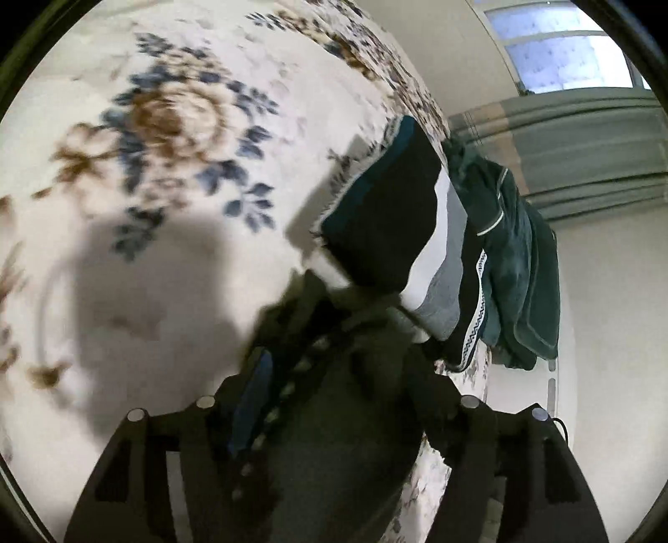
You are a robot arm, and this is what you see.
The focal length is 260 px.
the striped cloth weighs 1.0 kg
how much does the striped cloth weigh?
1.0 kg
Which one is more distant from the lens: pixel <197, 131> or the rumpled dark green garment at <518, 267>?
rumpled dark green garment at <518, 267>
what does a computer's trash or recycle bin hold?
deleted files
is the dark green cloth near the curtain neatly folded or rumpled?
rumpled
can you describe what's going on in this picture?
a gripper is reaching over a bed or similar surface covered in pale fabric with a flower print. some dark cloth items are lying on it, including a striped one and a dark green one. there's a window and a grey-green curtain in the background.
